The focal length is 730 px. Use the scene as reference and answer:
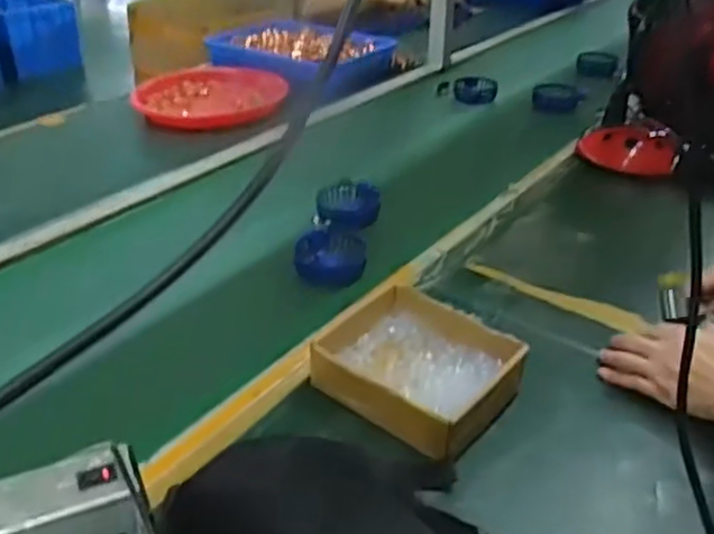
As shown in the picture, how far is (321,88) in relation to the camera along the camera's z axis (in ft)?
4.236

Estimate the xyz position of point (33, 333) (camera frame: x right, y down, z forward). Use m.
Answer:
(-0.347, 0.072, 0.778)

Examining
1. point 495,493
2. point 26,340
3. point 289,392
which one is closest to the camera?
point 495,493

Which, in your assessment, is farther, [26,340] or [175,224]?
[175,224]

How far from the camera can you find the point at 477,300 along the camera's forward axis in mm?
801

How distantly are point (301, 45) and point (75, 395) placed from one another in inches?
35.03

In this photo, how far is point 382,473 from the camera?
0.545 m

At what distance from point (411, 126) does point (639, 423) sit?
68.4 cm

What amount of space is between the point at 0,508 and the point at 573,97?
104.3cm

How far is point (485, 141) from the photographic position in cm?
120.3

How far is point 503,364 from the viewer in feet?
2.158

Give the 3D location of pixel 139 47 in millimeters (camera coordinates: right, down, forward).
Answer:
(-653, -659, 2183)

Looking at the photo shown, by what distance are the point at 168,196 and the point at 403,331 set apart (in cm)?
43.9

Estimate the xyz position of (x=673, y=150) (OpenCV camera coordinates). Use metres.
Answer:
(0.429, -0.158, 0.988)

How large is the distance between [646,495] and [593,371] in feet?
0.447

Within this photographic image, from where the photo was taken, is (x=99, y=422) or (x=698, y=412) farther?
(x=99, y=422)

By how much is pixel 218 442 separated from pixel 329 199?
422 mm

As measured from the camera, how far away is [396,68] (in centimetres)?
140.8

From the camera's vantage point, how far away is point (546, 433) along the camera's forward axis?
2.134 ft

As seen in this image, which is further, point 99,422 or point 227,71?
point 227,71

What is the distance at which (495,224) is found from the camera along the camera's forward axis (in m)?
0.912

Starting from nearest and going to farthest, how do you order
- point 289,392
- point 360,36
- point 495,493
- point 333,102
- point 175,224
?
point 495,493, point 289,392, point 175,224, point 333,102, point 360,36

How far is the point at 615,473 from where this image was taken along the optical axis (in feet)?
1.992
